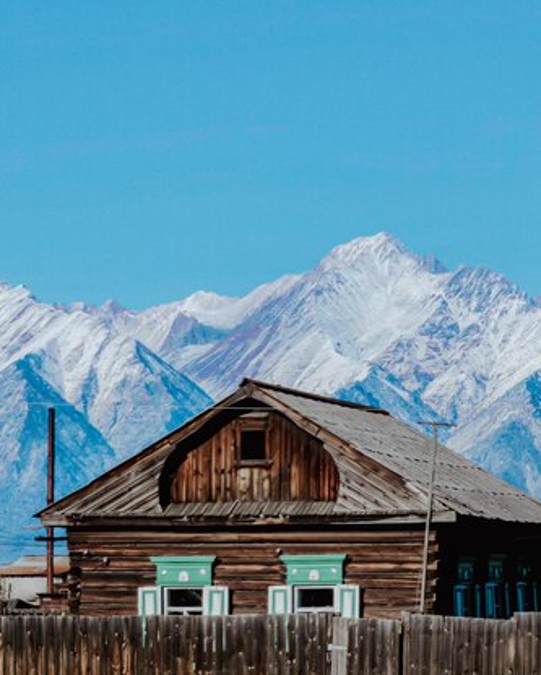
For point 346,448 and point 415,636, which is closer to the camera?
point 415,636

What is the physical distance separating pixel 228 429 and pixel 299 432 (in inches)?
66.2

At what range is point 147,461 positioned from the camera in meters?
44.7

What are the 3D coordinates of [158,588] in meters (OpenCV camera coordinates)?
(-2.46, 5.50, 43.63)

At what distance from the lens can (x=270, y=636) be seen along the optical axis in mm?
30623

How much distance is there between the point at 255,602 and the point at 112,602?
3.38 m

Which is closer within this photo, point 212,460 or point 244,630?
point 244,630

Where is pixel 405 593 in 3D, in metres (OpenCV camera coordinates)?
(2.84, 5.39, 41.83)

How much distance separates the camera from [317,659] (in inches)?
1196

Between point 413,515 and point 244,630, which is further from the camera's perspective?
point 413,515

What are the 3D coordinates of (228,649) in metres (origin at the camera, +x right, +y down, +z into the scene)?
(-0.65, 4.83, 30.73)

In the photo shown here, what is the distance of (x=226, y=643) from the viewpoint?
30.8 metres

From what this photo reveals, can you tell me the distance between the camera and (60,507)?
44.5 meters

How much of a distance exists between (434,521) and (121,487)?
7.49 metres

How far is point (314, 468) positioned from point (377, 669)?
13760 millimetres

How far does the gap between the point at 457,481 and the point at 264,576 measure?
6286 mm

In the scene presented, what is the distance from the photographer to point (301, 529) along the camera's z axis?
43.0 meters

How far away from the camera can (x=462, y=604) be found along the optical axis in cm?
4359

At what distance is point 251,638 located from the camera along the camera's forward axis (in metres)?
30.7

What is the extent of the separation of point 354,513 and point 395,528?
916mm

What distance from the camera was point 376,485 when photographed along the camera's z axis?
42.6 m
